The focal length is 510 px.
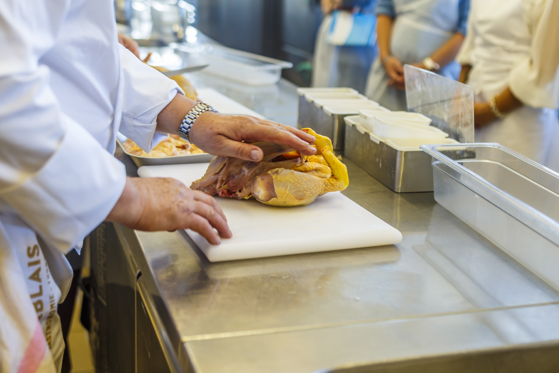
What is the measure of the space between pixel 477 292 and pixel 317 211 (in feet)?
1.10

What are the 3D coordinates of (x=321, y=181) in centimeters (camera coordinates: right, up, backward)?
(8, 1, -102)

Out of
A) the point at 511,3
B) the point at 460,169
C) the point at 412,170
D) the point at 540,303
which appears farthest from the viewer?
the point at 511,3

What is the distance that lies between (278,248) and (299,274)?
7cm

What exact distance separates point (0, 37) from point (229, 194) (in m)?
0.53

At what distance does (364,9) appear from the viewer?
3.12 meters

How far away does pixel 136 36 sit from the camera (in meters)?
3.59

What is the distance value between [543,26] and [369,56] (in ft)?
4.87

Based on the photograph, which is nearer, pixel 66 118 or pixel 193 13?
pixel 66 118

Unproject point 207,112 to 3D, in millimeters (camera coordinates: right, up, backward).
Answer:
(-152, 158, -1081)

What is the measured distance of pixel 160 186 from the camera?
2.52 feet

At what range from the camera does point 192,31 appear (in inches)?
147

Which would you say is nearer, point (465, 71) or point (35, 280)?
point (35, 280)

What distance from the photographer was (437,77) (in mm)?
1235

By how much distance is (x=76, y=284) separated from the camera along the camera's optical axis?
1.71 meters

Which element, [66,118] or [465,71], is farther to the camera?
[465,71]

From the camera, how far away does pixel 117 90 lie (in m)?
0.87

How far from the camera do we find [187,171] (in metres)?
1.21

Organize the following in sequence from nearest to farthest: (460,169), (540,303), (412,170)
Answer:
(540,303) < (460,169) < (412,170)

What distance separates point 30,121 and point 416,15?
2.57m

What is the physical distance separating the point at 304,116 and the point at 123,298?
873 millimetres

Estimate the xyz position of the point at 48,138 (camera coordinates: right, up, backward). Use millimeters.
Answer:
(-289, 60, -636)

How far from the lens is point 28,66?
617 mm
